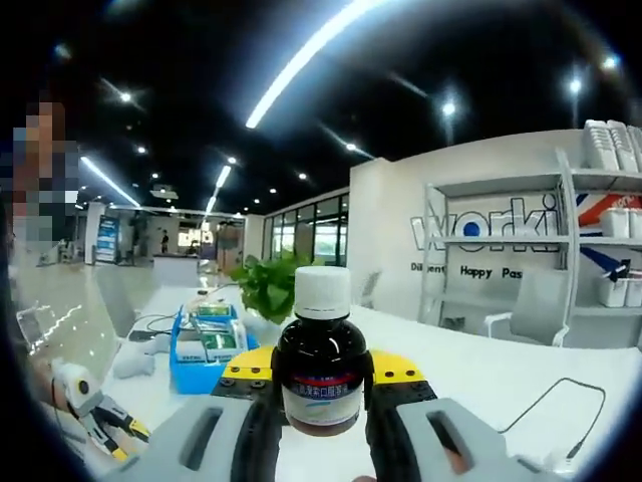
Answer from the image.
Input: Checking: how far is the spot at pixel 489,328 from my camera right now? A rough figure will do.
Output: 99 cm
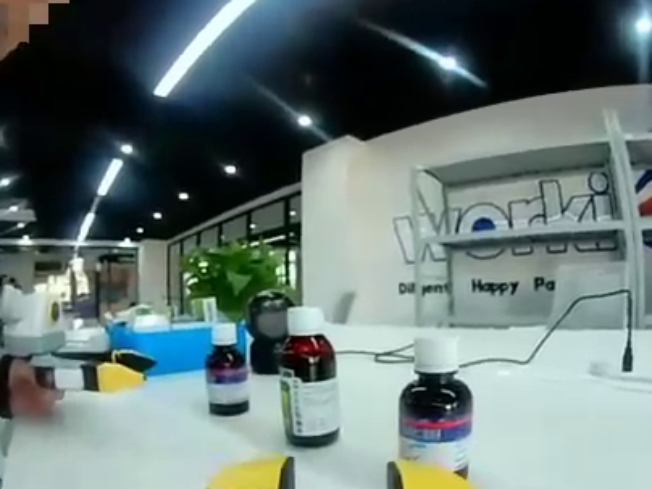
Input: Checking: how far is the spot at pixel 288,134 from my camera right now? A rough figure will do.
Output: 373 cm
